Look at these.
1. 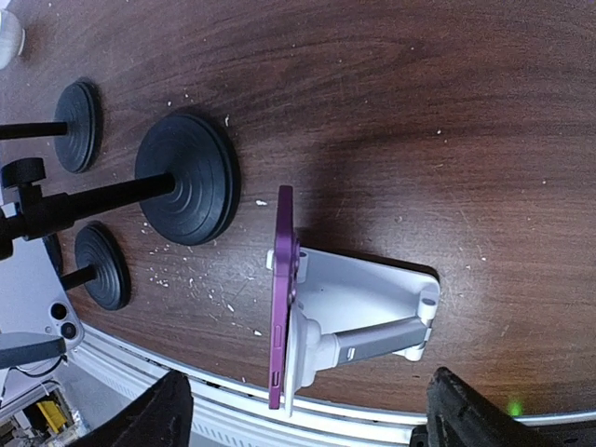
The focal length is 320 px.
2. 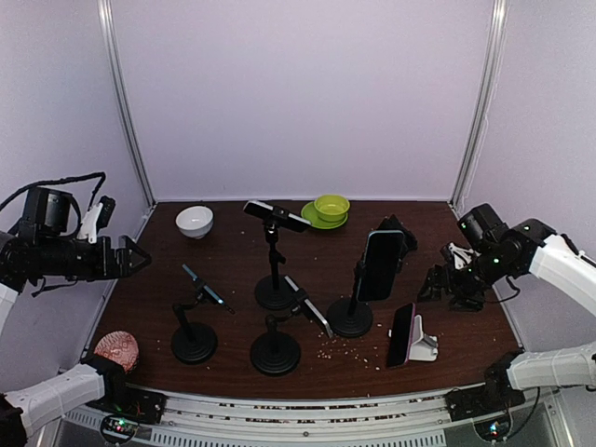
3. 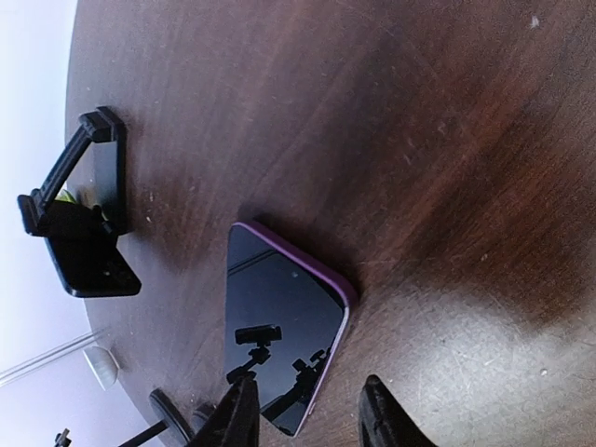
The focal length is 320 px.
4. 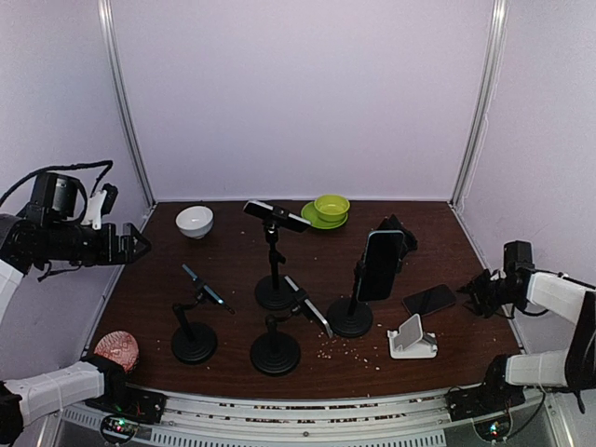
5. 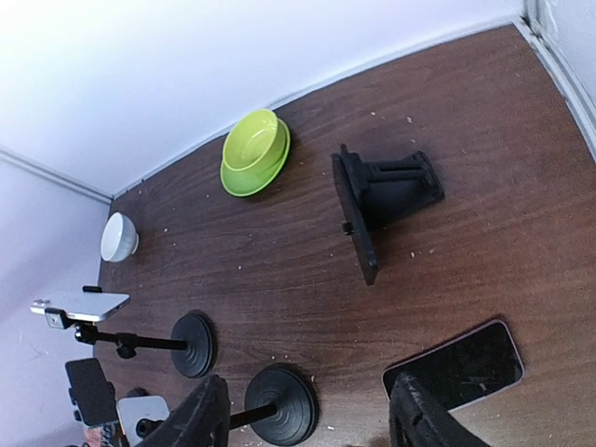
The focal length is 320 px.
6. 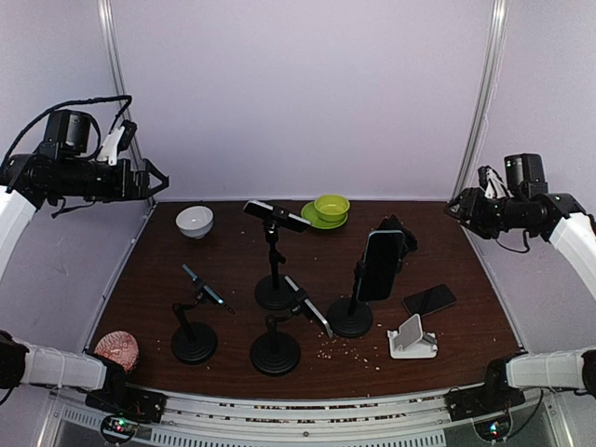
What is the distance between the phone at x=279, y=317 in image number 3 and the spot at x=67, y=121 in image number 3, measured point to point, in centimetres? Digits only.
45.0
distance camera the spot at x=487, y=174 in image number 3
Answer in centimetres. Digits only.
8.2
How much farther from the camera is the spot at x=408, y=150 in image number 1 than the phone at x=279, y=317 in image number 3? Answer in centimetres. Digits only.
4.1
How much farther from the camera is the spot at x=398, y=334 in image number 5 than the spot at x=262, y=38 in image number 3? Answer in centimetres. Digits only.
20.9
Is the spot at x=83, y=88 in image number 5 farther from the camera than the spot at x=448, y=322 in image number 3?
yes
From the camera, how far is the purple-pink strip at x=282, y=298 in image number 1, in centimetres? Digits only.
13.5
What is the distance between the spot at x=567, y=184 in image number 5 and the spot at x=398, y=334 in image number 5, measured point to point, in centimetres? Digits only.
26.0
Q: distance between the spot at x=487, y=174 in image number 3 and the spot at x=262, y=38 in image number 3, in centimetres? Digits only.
10.2
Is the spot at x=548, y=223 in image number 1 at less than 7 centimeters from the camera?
no
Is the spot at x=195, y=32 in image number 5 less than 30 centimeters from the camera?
no
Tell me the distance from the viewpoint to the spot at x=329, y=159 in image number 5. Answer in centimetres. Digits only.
45.5
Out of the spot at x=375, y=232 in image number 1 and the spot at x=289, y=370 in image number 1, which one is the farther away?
spot at x=375, y=232 in image number 1
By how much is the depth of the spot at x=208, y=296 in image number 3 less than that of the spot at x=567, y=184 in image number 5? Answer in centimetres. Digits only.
6.3
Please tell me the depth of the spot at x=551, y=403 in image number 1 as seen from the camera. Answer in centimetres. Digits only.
17.3
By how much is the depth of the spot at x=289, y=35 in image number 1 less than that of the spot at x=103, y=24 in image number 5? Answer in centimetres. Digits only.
17.9
